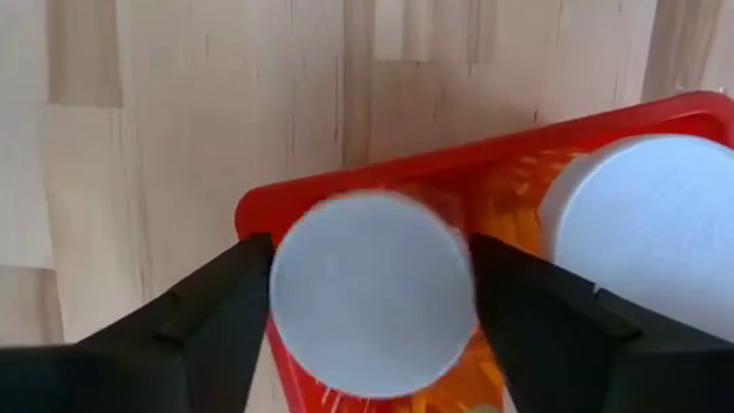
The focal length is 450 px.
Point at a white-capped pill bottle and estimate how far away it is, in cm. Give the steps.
Pixel: (370, 295)
Edge pixels: (269, 303), (473, 286)
Size in pixels = sqrt((473 - 269)^2 + (303 - 286)^2) = 205 px
Real size ≈ 4.0 cm
Distance = focal length * real size / size in pixels = 450 * 4.0 / 205 = 8.8 cm
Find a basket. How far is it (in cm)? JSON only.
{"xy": [437, 179], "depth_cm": 11.9}
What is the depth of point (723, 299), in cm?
8.5
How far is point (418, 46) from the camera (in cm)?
15.1
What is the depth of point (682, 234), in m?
0.084
